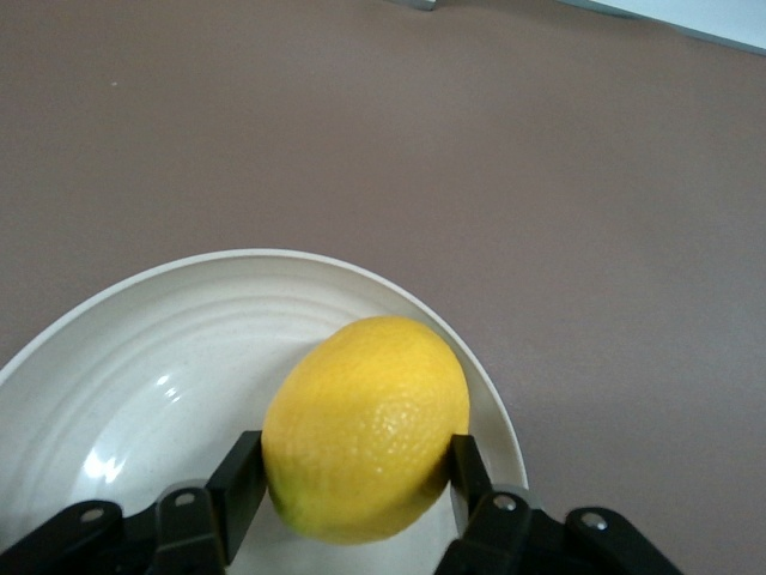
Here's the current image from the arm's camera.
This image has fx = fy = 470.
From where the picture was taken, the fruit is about 13.1cm away.
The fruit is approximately 5.6cm in width.
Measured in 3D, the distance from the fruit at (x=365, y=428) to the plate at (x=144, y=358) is 8.9cm.
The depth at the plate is 16.5cm.
